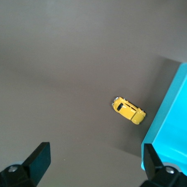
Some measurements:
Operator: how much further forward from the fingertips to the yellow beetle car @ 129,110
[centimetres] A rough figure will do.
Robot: 31 centimetres along the approach axis.
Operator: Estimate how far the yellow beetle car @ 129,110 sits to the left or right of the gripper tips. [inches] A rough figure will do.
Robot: It comes to 3 inches to the right.
